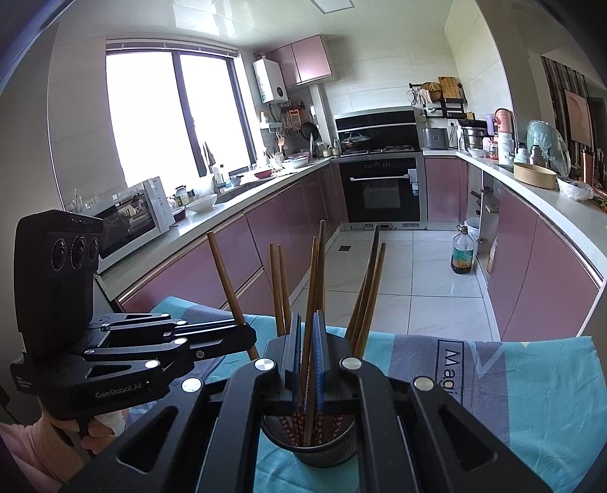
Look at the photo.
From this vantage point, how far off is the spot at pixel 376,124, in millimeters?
2085 millimeters

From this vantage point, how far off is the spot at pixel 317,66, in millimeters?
1824 millimeters

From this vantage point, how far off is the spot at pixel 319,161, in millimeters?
2115 millimeters

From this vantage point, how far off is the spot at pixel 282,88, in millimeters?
2017 millimeters

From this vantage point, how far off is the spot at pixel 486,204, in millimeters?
1134 millimeters

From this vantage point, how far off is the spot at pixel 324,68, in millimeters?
1816 millimeters

